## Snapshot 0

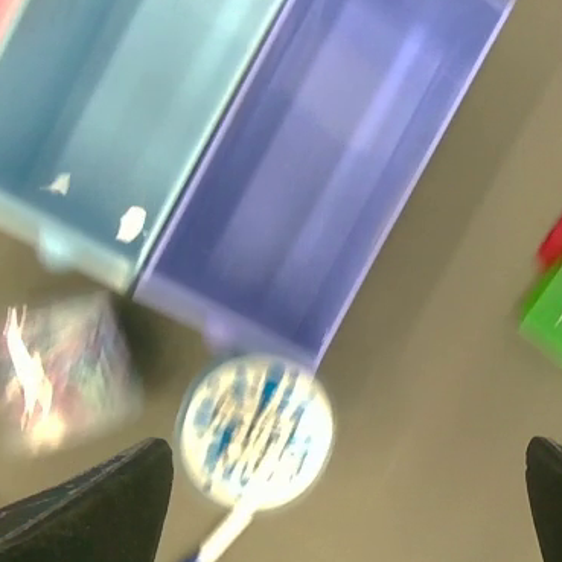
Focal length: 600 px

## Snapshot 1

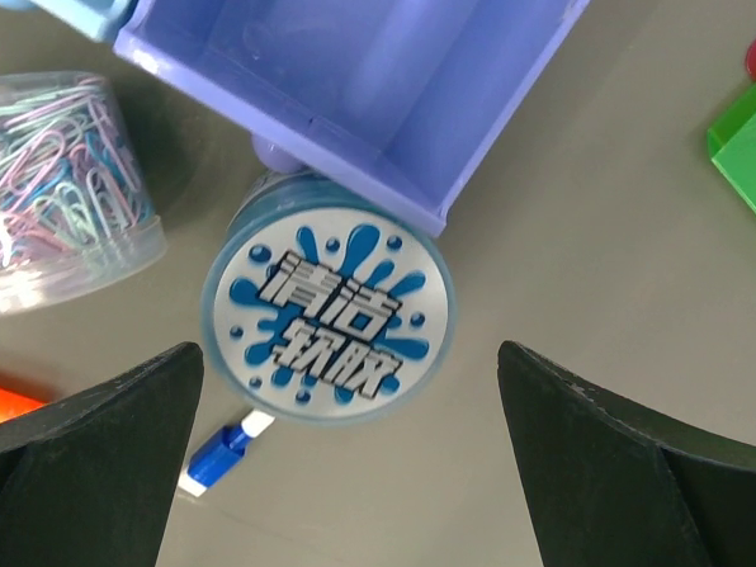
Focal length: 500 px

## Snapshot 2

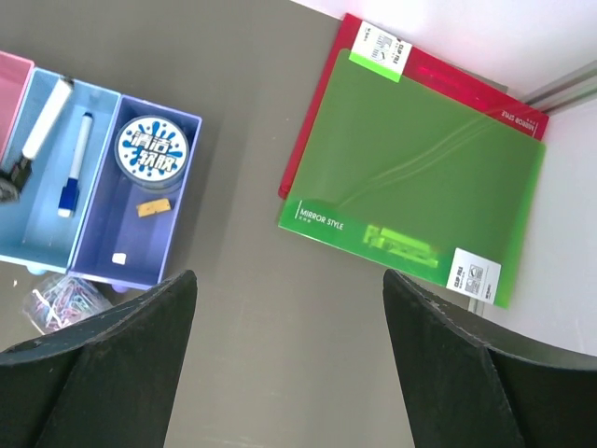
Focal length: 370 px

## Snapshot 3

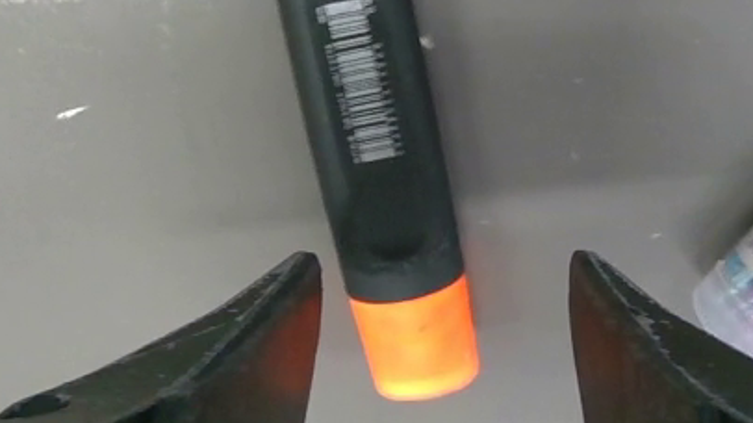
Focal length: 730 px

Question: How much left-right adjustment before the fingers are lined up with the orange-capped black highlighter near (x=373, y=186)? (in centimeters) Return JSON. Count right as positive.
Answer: {"right_cm": -1.4}

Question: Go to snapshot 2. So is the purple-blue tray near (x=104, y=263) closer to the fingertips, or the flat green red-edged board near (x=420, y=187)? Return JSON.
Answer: {"result": "purple-blue tray"}

